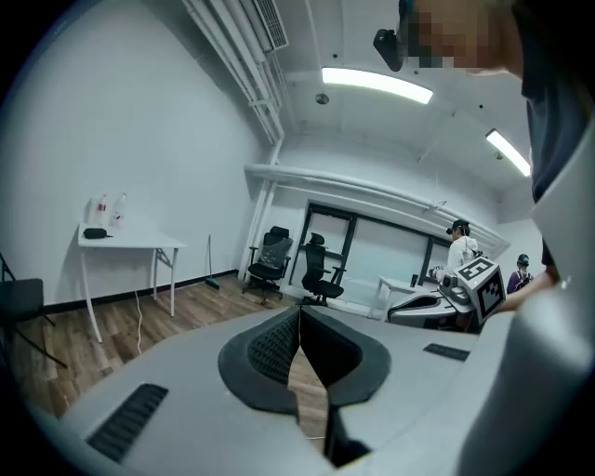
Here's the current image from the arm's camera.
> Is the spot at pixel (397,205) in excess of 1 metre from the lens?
Yes
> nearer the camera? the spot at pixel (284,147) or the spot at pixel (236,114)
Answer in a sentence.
The spot at pixel (236,114) is closer to the camera.
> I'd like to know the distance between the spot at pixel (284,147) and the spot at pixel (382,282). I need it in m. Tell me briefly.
3.14 metres
